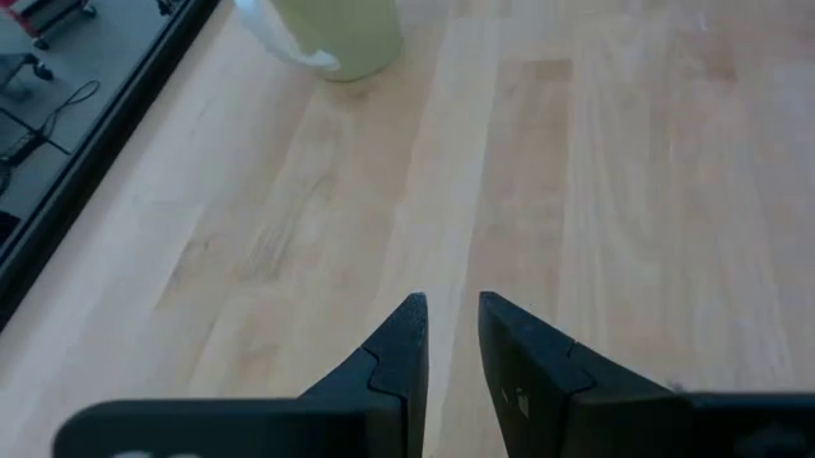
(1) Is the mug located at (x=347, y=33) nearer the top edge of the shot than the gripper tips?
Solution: Yes.
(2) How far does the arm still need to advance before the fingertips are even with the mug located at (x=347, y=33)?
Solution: 0.211 m.
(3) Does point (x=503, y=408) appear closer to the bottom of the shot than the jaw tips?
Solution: Yes.
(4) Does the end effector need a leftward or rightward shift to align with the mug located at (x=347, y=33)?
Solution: Easy: left.
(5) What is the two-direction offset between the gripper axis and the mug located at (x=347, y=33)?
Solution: Shift 0.054 m to the left and 0.088 m up.
